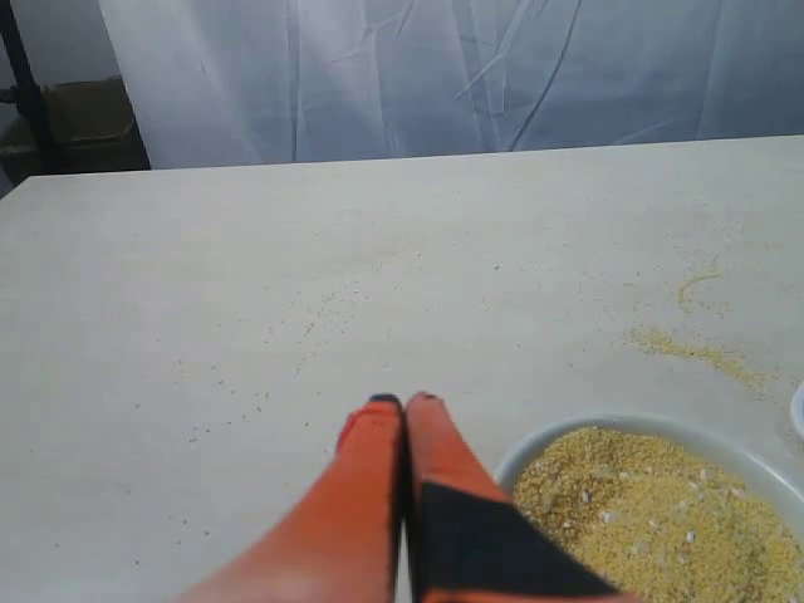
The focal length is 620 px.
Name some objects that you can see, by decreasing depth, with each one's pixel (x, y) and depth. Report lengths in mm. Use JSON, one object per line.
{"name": "brown box", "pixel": [94, 124], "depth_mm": 829}
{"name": "white bowl", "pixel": [761, 479], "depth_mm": 248}
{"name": "bowl of yellow grains", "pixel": [660, 509], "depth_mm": 245}

